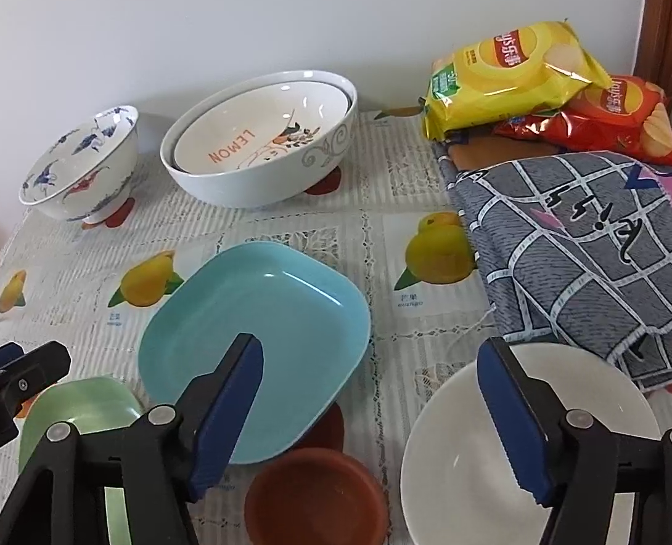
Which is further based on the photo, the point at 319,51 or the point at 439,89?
the point at 319,51

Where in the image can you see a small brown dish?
(315,514)

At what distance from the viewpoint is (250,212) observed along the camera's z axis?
0.350 metres

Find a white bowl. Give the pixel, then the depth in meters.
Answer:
(460, 471), 0.161 meters

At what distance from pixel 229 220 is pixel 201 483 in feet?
0.998

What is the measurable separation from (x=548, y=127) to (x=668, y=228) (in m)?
0.154

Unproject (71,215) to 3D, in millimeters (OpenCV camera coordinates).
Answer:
(-295, -56, 345)

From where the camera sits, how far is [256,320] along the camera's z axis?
264mm

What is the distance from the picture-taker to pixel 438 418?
0.513 feet

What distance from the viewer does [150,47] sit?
372 millimetres

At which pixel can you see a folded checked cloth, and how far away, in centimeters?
[621,249], 21.2 centimeters

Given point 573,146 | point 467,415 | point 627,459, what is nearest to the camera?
point 627,459

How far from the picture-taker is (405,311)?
0.833ft

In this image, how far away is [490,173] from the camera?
25.5 centimetres

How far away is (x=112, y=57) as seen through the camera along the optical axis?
1.225ft

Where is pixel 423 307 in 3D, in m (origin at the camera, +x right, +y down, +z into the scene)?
(0.059, 0.024, 0.254)

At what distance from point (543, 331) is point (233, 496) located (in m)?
0.213

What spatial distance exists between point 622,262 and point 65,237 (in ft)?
1.863

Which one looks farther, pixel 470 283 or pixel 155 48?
pixel 155 48

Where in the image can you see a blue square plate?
(263, 335)

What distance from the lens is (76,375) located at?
0.870 ft
